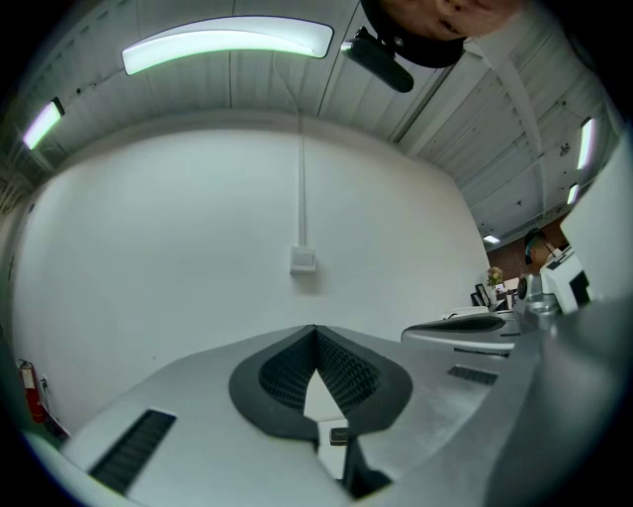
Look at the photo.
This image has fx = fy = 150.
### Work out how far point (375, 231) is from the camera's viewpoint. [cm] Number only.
67.2

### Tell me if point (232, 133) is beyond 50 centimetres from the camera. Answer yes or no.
Yes.

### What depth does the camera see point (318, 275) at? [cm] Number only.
52.7

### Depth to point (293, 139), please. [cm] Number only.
75.1

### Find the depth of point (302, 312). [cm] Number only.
47.0

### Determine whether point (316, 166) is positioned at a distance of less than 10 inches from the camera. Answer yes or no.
No.

